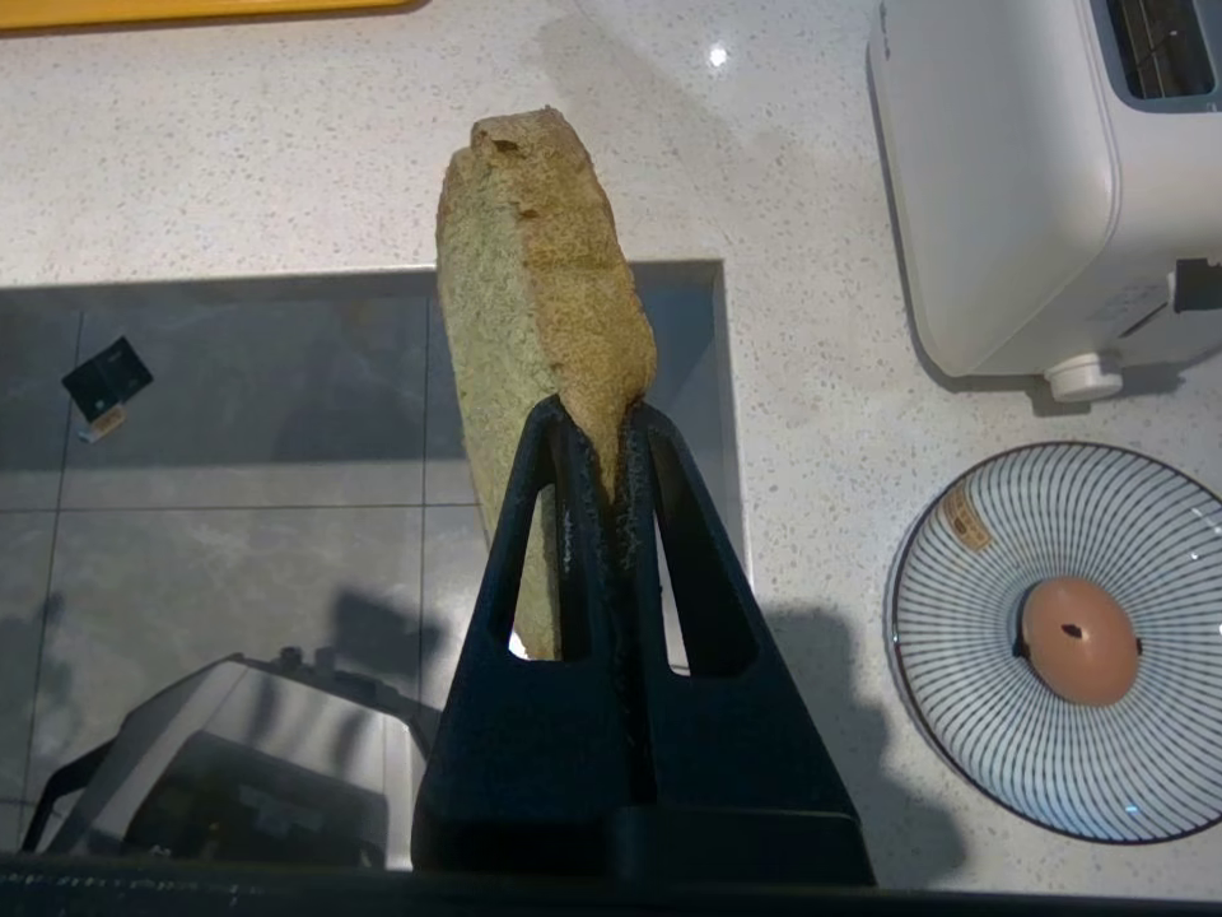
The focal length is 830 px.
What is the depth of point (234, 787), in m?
0.964
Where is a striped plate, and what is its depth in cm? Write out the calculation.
Pixel: (1203, 713)
Edge pixels: (978, 788), (1218, 498)
Apparent size = sqrt((1218 - 978)**2 + (788 - 498)**2) = 376 px
True size ~ 17.9 cm
Depth = focal length * true size / apparent size = 830 * 17.9 / 376 = 39.5 cm
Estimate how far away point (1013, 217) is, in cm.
32.5
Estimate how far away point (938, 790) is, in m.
0.393
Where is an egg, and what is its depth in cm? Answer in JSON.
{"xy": [1078, 638], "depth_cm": 35.9}
